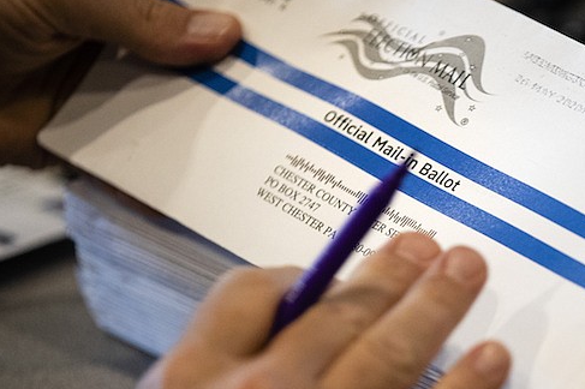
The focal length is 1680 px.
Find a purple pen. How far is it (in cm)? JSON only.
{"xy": [336, 252], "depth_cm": 49.0}
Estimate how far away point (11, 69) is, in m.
0.680
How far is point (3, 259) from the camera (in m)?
0.709
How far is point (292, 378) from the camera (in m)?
0.478
